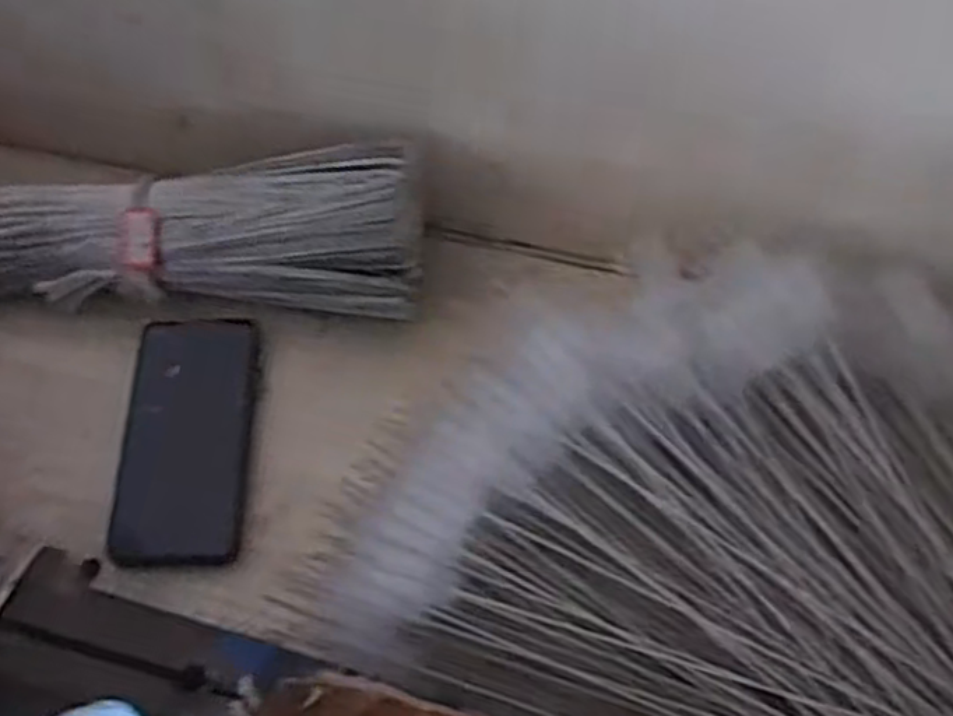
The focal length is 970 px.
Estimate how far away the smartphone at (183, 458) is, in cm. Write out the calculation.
Opposite edges: (203, 319), (170, 566)
Real span across the line of sight: about 15.5 cm
Span in the image = sqrt((203 - 170)^2 + (566 - 319)^2) = 249 px
Distance from the camera = focal length * real span / span in the image = 970 * 15.5 / 249 = 60.4 cm
